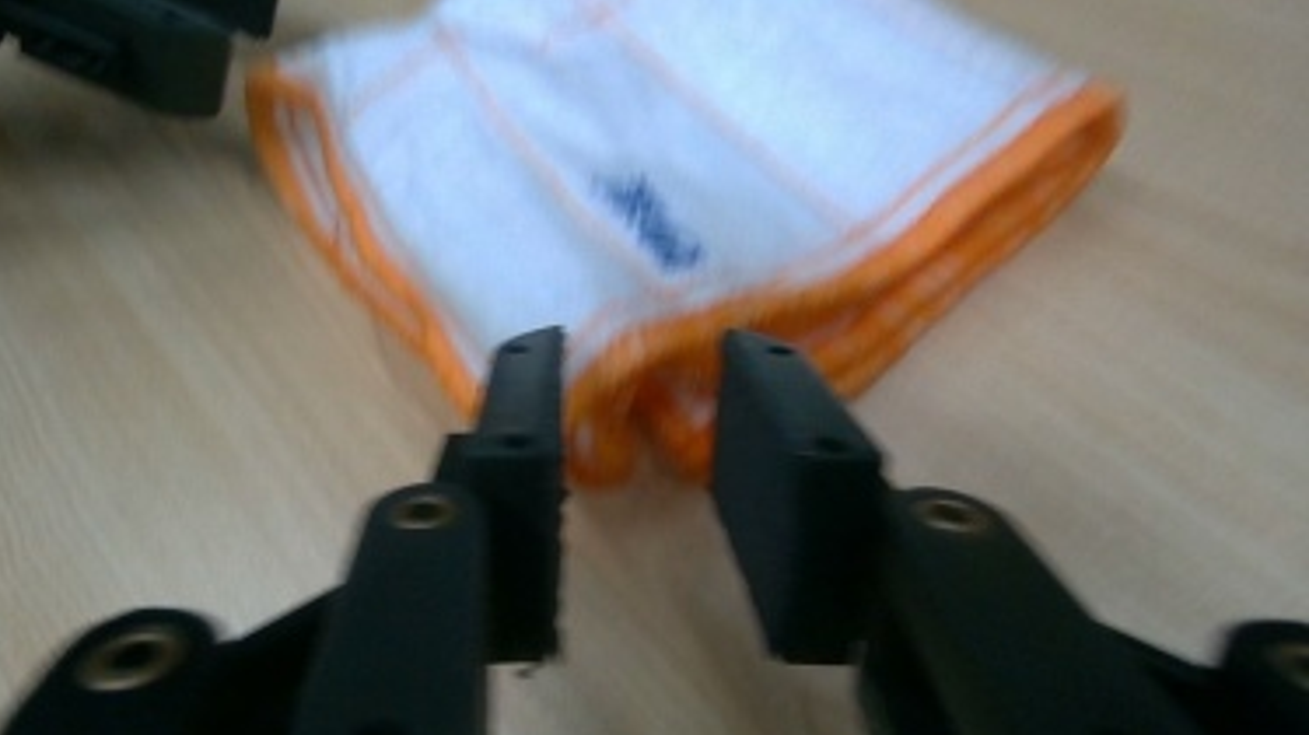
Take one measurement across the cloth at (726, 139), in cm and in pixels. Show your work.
Physical span ≈ 13.7 cm
Opposite edges: (387, 320), (962, 14)
Apparent span = √((962 - 387)² + (320 - 14)²) = 651 px
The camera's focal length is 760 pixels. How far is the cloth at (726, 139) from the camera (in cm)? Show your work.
Depth = focal length · physical span / apparent span = 760 · 13.7 / 651 = 16.0 cm
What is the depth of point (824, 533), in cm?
7.3
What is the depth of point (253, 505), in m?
0.155
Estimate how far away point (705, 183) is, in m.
0.150
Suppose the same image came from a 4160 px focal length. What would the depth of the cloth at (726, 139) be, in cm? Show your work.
Depth = focal length · physical span / apparent span = 4160 · 13.7 / 651 = 87.5 cm
